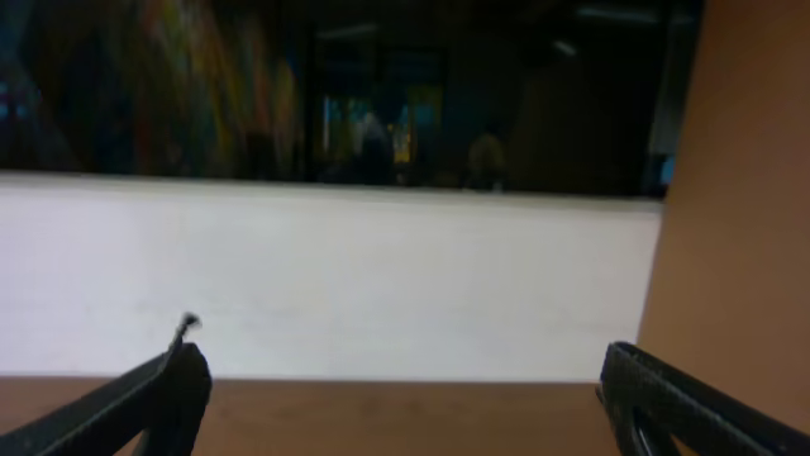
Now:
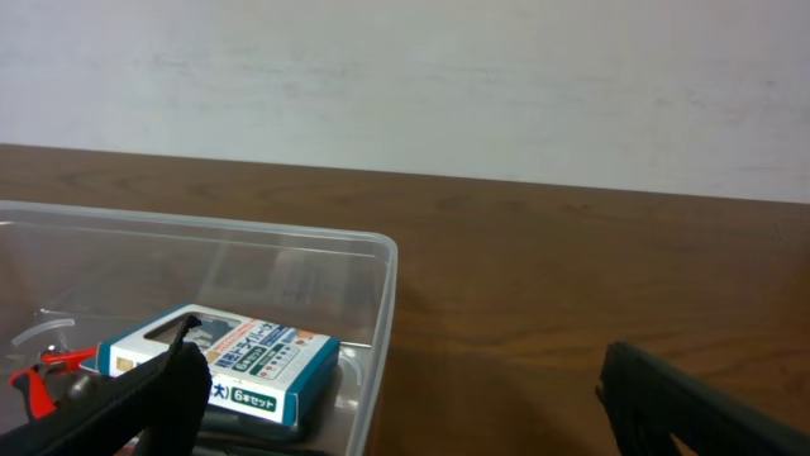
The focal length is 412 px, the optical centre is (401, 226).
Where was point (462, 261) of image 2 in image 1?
out of view
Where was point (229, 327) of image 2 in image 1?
out of view
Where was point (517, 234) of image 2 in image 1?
[415, 433]
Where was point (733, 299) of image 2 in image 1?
out of view
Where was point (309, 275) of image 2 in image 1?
out of view
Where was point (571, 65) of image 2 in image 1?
[442, 304]
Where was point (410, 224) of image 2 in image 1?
[339, 433]
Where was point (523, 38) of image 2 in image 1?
[410, 290]
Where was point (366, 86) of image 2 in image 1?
[305, 324]
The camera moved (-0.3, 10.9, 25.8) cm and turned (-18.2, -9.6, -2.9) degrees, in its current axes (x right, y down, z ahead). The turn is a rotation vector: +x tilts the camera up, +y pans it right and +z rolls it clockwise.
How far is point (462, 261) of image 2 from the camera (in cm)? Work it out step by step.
Same point in image 1: out of view, so can't triangulate
Depth by eye ≈ 42.8 cm
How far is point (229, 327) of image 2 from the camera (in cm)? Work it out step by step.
Same point in image 1: out of view, so can't triangulate
Depth by eye ≈ 28.6 cm
